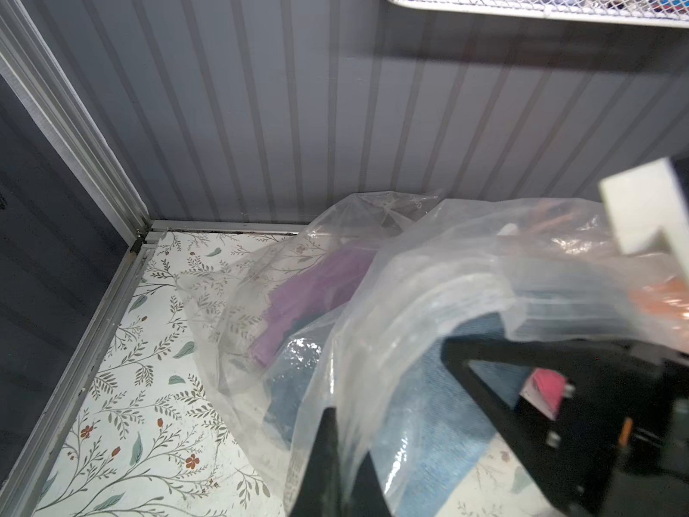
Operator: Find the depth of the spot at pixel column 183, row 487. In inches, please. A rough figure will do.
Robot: Around 13 inches.
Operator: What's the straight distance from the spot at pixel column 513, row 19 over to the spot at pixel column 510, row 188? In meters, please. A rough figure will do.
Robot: Around 0.26 meters.
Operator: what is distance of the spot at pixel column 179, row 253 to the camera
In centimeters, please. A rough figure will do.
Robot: Around 51 centimeters.
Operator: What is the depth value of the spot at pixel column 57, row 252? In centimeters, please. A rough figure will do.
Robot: Around 41 centimeters.
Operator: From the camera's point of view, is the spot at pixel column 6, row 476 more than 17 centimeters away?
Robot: Yes.
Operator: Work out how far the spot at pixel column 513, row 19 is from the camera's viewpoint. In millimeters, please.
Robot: Around 345 millimeters.
